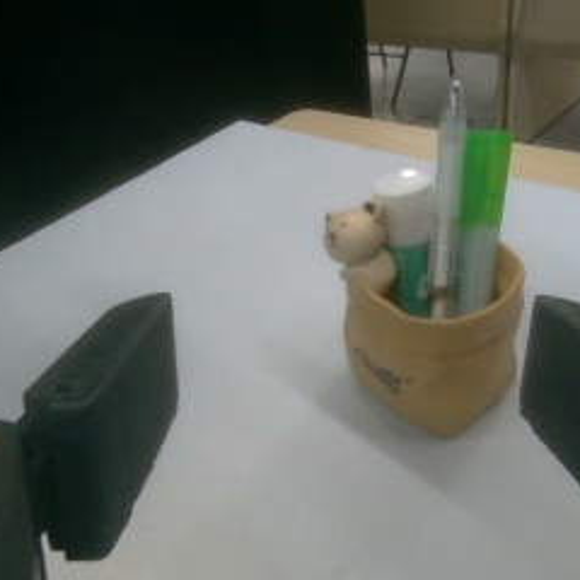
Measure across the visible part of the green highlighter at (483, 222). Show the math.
Actual span ≈ 1.6 cm
Edge pixels: (461, 221), (499, 224)
Span in pixels = sqrt((499 - 461)^2 + (224 - 221)^2) = 38 px
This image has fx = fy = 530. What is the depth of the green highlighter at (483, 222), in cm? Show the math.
Depth = focal length * actual span / span in pixels = 530 * 1.6 / 38 = 22.3 cm
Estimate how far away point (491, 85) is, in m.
2.310
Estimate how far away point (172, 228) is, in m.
0.460
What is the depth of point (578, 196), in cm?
38.3
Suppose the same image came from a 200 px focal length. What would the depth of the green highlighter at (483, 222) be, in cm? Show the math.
Depth = focal length * actual span / span in pixels = 200 * 1.6 / 38 = 8.4 cm
